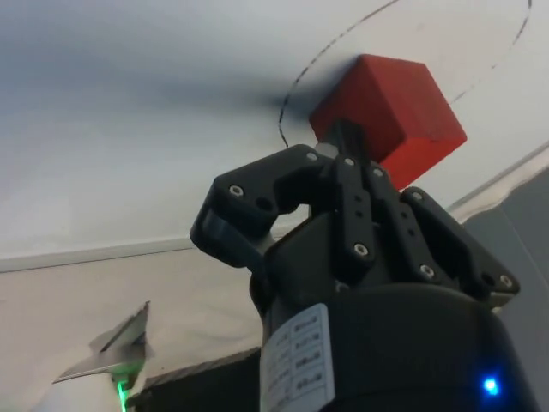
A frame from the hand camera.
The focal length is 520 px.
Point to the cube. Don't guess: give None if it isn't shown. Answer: <389, 112>
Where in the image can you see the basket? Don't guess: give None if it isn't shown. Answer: None
